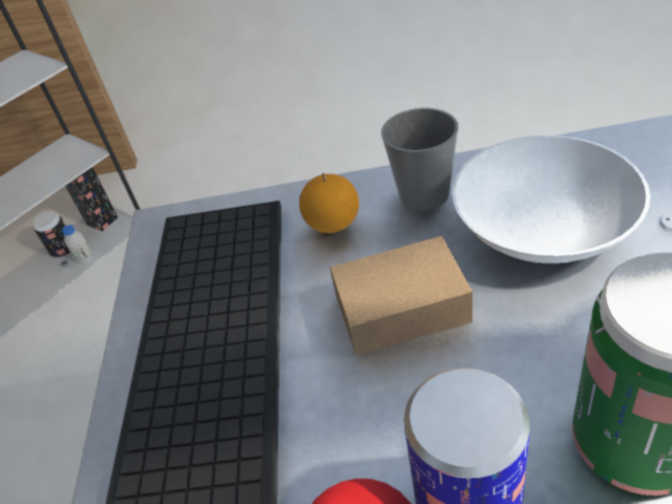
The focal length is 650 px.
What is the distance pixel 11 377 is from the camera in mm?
1537

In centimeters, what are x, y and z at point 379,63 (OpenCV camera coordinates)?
(15.6, -67.6, 234.3)

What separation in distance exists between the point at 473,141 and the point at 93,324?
1166 millimetres

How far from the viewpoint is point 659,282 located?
1.257 ft

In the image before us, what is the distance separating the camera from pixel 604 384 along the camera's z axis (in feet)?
1.303

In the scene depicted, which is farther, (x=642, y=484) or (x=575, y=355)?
(x=575, y=355)

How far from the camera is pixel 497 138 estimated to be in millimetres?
1918

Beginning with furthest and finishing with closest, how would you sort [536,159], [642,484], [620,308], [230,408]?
[536,159]
[230,408]
[642,484]
[620,308]

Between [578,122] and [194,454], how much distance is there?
171.5 centimetres

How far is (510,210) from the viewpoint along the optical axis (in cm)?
66.6

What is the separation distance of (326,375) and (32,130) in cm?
173.8

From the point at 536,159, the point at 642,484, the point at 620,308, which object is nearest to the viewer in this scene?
the point at 620,308

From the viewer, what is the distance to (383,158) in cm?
193.3

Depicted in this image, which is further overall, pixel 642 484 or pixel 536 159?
pixel 536 159

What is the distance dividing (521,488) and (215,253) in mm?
385

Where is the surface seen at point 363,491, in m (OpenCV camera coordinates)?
(0.017, 0.148, 0.404)

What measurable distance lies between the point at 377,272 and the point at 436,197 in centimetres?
14.1

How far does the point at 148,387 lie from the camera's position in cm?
55.7

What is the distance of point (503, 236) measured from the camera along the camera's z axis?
2.098ft

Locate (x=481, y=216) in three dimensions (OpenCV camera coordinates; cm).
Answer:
(14.5, -3.5, 65.2)

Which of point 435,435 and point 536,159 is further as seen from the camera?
point 536,159

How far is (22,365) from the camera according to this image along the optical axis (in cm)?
155.7

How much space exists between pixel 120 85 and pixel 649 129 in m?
2.211
